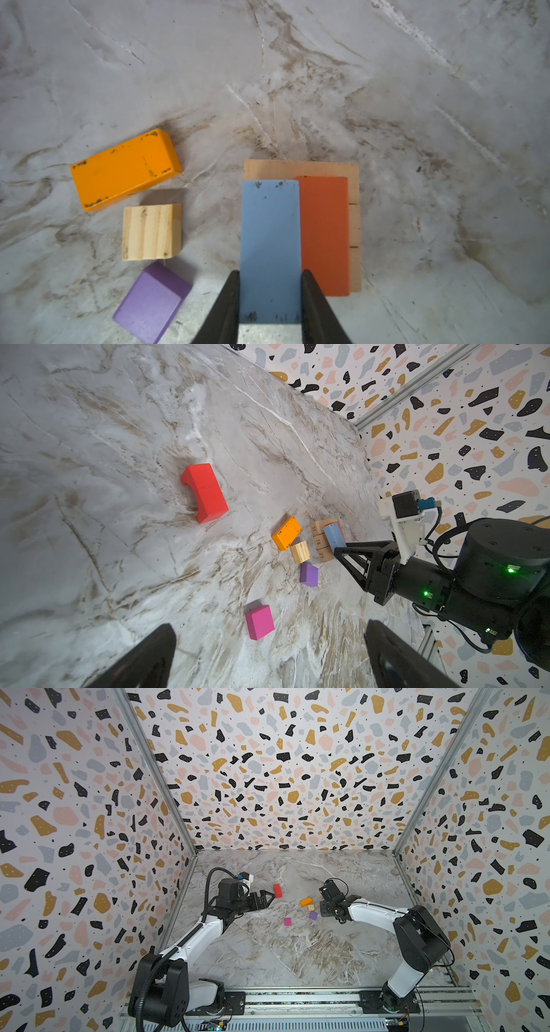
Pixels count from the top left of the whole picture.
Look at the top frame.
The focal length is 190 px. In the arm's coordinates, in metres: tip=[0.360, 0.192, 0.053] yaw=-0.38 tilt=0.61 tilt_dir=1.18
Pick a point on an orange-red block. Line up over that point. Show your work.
Orange-red block: at (324, 233)
Spot straight below the gripper: (268, 281)
Gap right in the picture ≈ 0.031 m
Gap up in the picture ≈ 0.020 m
Picture right, in the arm's axes = (cos(yaw), sin(yaw)) = (cos(-0.38), sin(-0.38)) = (0.929, -0.371)
Picture up, in the arm's axes = (-sin(yaw), cos(yaw)) = (0.371, 0.929)
Move = gap right · picture right + gap up · picture up = 0.031 · (0.929, -0.371) + 0.020 · (0.371, 0.929) = (0.036, 0.007) m
New position = tip + move = (0.360, 0.192) + (0.036, 0.007) = (0.396, 0.199) m
Length of the move = √(0.036² + 0.007²) = 0.037 m
Lined up before moving (within 0.02 m)? 0.037 ≥ 0.02, so no
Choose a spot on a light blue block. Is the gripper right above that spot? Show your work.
Light blue block: at (269, 238)
Spot straight below the gripper: (268, 281)
Gap right in the picture ≈ 0.001 m
Gap up in the picture ≈ 0.020 m
Picture right, in the arm's axes = (cos(yaw), sin(yaw)) = (cos(-0.38), sin(-0.38)) = (0.929, -0.371)
Picture up, in the arm's axes = (-sin(yaw), cos(yaw)) = (0.371, 0.929)
Move = gap right · picture right + gap up · picture up = 0.001 · (0.929, -0.371) + 0.020 · (0.371, 0.929) = (0.008, 0.018) m
New position = tip + move = (0.360, 0.192) + (0.008, 0.018) = (0.368, 0.210) m
Length of the move = √(0.008² + 0.018²) = 0.01970 m
Lined up (within 0.02 m)? 0.01970 < 0.02, so yes
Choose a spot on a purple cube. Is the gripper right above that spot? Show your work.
Purple cube: at (152, 300)
Spot straight below the gripper: (268, 281)
Gap right in the picture ≈ -0.066 m
Gap up in the picture ≈ -0.017 m
Picture right, in the arm's axes = (cos(yaw), sin(yaw)) = (cos(-0.38), sin(-0.38)) = (0.929, -0.371)
Picture up, in the arm's axes = (-sin(yaw), cos(yaw)) = (0.371, 0.929)
Move = gap right · picture right + gap up · picture up = -0.066 · (0.929, -0.371) + (-0.017) · (0.371, 0.929) = (-0.068, 0.009) m
New position = tip + move = (0.360, 0.192) + (-0.068, 0.009) = (0.292, 0.201) m
Length of the move = √((-0.068)² + 0.009²) = 0.069 m
Lined up (within 0.02 m)? 0.069 ≥ 0.02, so no
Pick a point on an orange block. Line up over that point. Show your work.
Orange block: at (124, 169)
Spot straight below the gripper: (268, 281)
Gap right in the picture ≈ -0.088 m
Gap up in the picture ≈ 0.054 m
Picture right, in the arm's axes = (cos(yaw), sin(yaw)) = (cos(-0.38), sin(-0.38)) = (0.929, -0.371)
Picture up, in the arm's axes = (-sin(yaw), cos(yaw)) = (0.371, 0.929)
Move = gap right · picture right + gap up · picture up = -0.088 · (0.929, -0.371) + 0.054 · (0.371, 0.929) = (-0.062, 0.083) m
New position = tip + move = (0.360, 0.192) + (-0.062, 0.083) = (0.298, 0.275) m
Length of the move = √((-0.062)² + 0.083²) = 0.104 m
Lined up before moving (within 0.02 m)? 0.104 ≥ 0.02, so no
